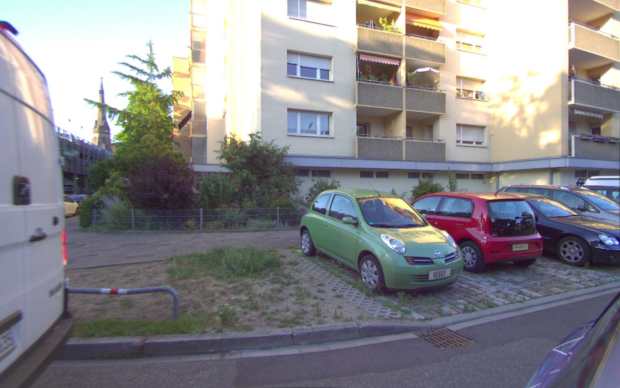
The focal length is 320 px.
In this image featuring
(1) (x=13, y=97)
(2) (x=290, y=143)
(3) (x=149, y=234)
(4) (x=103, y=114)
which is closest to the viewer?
(1) (x=13, y=97)

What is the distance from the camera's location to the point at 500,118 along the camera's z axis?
63.3 feet

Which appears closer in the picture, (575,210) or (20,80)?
(20,80)

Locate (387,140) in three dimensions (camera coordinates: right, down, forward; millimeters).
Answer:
(4346, -2536, 16936)

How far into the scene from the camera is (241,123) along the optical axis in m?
20.2

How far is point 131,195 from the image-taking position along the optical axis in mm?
10798

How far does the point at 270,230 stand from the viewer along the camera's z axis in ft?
33.9

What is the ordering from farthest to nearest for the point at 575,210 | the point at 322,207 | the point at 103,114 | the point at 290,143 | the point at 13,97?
the point at 103,114
the point at 290,143
the point at 575,210
the point at 322,207
the point at 13,97

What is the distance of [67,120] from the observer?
2.70 meters

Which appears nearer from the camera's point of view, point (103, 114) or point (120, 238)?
point (120, 238)

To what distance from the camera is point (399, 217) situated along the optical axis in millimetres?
5805

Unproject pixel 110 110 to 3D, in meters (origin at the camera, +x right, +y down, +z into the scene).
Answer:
(-15.67, -6.16, 25.69)

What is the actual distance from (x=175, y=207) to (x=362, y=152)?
31.0 ft

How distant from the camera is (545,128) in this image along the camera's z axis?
17031 mm

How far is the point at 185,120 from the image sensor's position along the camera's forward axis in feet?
95.5

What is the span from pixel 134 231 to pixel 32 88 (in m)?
9.29

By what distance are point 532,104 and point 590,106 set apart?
294 cm

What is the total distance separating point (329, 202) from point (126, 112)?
25382mm

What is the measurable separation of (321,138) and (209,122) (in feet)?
40.4

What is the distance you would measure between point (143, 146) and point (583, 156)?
22.3m

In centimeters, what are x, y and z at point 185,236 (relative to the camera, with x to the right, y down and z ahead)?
(-349, 129, 929)

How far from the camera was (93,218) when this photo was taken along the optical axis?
40.2 feet

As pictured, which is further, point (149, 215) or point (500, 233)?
point (149, 215)
